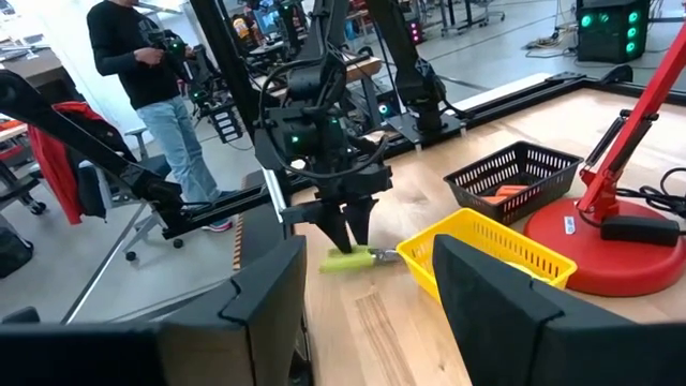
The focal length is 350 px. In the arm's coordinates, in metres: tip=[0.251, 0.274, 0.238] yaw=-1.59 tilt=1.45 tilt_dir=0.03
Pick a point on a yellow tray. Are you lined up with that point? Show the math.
Yellow tray: at (467, 225)
Spot straight below the gripper: below the image
Error right in the image ~ 0.084 m
Error up in the image ~ 0.286 m
Image right, in the arm's axes = (cos(yaw), sin(yaw)) = (cos(-1.59), sin(-1.59)) = (-0.019, -1.000)
Image up, in the arm's axes = (-sin(yaw), cos(yaw)) = (1.000, -0.019)
Move = error right * image right + error up * image up = 0.084 * (-0.019, -1.000) + 0.286 * (1.000, -0.019) = (0.284, -0.089) m
New position = tip + move = (0.251, 0.274) + (0.284, -0.089) = (0.535, 0.185) m
Distance to move = sqrt(0.284**2 + (-0.089)**2) = 0.298 m
Lined up (within 0.02 m)? 0.298 >= 0.02, so no
